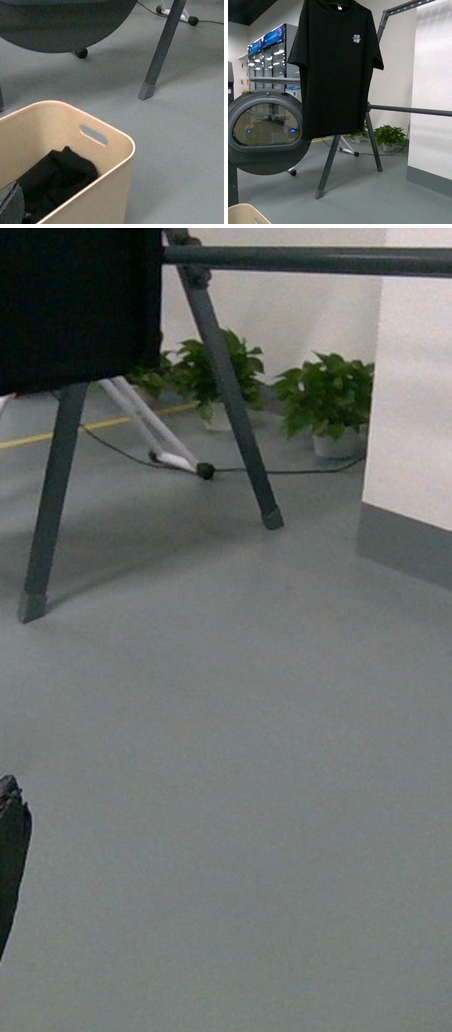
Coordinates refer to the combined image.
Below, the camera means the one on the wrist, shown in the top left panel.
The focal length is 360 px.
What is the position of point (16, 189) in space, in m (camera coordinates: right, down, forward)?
(-0.025, 0.021, 0.097)

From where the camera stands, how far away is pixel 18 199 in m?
0.10

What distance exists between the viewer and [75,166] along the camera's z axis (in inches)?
29.64

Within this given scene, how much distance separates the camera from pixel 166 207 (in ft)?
2.82

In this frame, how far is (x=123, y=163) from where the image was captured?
23.53 inches

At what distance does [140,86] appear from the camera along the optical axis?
1430 millimetres

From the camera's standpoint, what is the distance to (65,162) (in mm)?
760

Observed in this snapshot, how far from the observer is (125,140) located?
2.176 feet

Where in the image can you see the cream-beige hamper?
(70,221)

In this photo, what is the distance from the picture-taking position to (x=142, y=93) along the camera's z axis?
4.408 ft

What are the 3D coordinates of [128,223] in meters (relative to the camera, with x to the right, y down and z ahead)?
(0.039, 0.254, 0.813)
